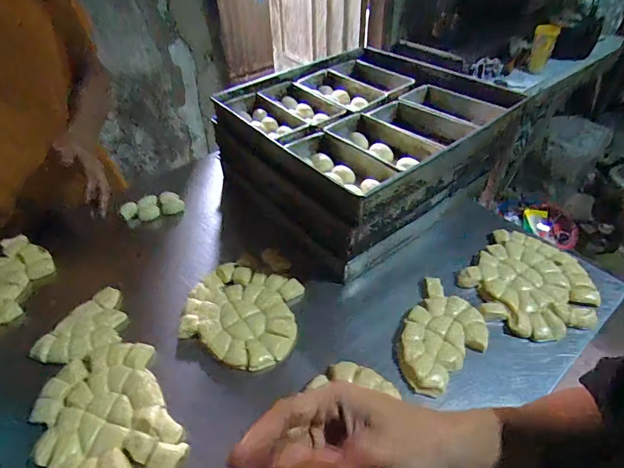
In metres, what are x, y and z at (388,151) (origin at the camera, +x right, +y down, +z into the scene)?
(0.135, -0.146, 0.713)

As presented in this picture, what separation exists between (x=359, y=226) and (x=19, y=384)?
588mm

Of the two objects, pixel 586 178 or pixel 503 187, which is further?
pixel 586 178

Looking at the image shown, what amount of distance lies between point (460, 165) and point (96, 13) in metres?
1.00

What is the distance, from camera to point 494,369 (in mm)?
608

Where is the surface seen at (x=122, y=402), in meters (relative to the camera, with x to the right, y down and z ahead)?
(-0.264, 0.235, 0.561)

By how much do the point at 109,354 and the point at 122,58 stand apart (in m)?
0.88

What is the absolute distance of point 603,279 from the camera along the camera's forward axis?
727mm

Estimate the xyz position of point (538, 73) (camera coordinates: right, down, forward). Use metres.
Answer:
(0.878, -0.622, 1.561)

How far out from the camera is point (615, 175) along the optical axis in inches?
93.11

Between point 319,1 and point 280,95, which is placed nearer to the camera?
point 280,95

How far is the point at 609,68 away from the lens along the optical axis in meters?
1.97

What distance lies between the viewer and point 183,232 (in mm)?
880

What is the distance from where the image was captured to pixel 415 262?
2.864 ft

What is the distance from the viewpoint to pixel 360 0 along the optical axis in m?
1.89

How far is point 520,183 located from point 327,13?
129.6 centimetres

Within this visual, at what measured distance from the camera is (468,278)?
0.72 meters

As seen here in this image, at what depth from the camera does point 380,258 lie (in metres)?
0.77

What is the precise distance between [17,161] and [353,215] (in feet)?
2.02

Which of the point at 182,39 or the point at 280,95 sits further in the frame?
the point at 182,39

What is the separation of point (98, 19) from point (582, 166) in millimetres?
2402

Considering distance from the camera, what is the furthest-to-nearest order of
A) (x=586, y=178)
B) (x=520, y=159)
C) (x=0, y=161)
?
(x=586, y=178) > (x=520, y=159) > (x=0, y=161)

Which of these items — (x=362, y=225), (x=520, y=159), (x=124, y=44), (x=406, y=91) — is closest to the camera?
(x=362, y=225)
